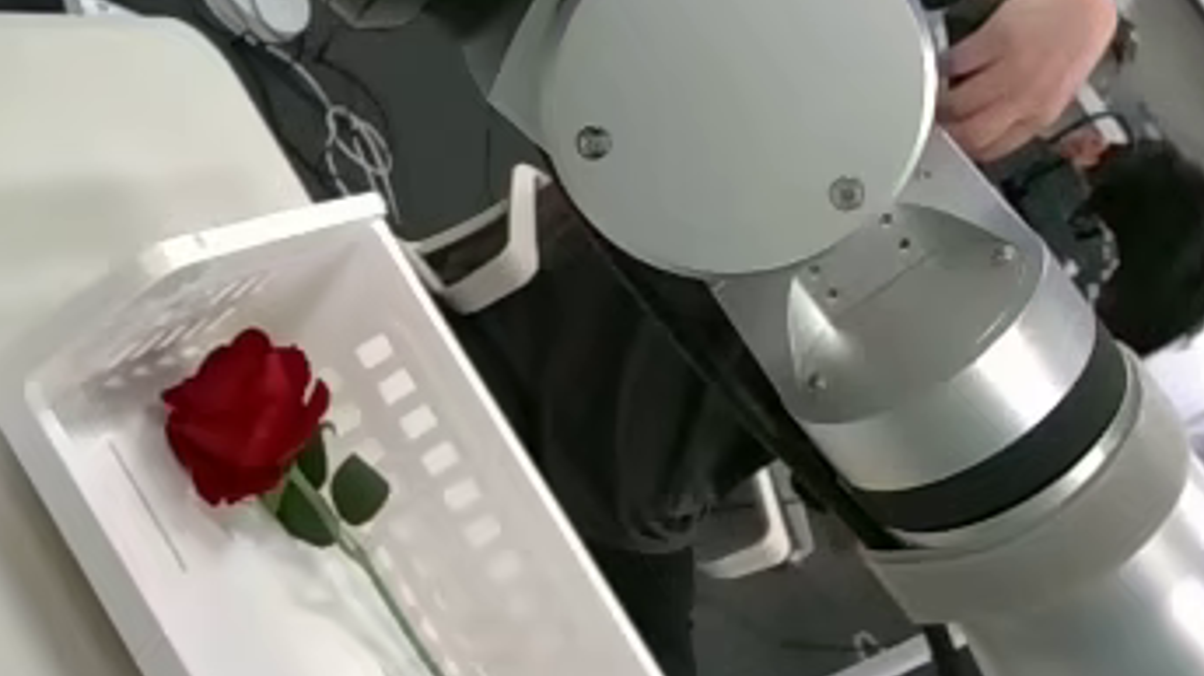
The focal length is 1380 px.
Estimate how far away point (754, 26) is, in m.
0.222
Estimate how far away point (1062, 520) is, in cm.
27.8
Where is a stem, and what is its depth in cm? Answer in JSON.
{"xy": [341, 537], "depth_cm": 76.5}
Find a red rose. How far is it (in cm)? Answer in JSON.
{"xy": [243, 418], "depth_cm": 70.5}
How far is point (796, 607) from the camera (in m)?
3.342
